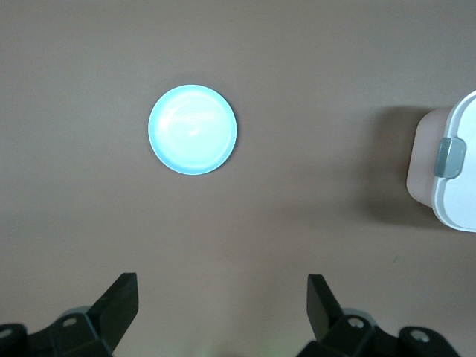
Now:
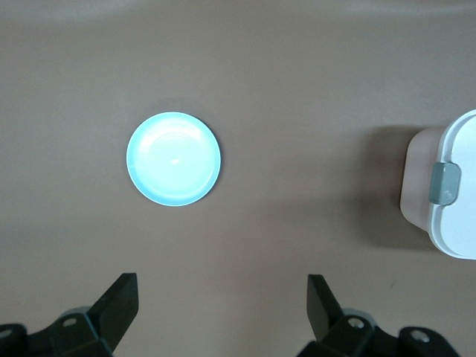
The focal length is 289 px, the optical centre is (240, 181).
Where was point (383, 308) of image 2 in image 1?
[385, 281]
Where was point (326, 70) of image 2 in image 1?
[341, 49]
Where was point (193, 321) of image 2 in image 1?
[204, 285]
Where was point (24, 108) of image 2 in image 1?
[54, 77]
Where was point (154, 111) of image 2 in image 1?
[175, 83]
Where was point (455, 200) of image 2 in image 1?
[459, 173]
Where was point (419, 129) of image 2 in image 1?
[429, 109]
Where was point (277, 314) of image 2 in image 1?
[284, 282]
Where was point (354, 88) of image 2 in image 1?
[368, 68]
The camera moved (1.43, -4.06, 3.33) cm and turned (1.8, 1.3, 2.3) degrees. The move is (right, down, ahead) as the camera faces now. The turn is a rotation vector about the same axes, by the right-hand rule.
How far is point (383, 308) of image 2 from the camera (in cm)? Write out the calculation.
Same point in image 1: (385, 281)
Lens distortion: small
With the camera's turn undone = (385, 281) rotated by (-1.8, -1.3, -2.3) degrees = (382, 284)
Parallax in y = 284 − 308 = -24 px
Pixels from centre = 284 − 181 = 103 px
Depth = (focal length × move down − pixels from centre × move ahead) ÷ parallax = (289 × (-4.06) − 103 × 3.33) ÷ (-24) = (-1173.34 − 342.99) ÷ (-24) = -1516.33 ÷ (-24) = 63.2 cm
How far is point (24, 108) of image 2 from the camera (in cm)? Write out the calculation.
Same point in image 1: (54, 77)
Lens distortion: small
With the camera's turn undone = (54, 77) rotated by (-1.8, -1.3, -2.3) degrees = (43, 93)
Parallax in x = 43 − 24 = 19 px
Pixels from centre = 43 − 240 = -197 px
Depth = (focal length × move right − pixels from centre × move ahead) ÷ parallax = (289 × 1.43 − (-197) × 3.33) ÷ 19 = (413.27 − (-656.01)) ÷ 19 = 1069.28 ÷ 19 = 56.3 cm
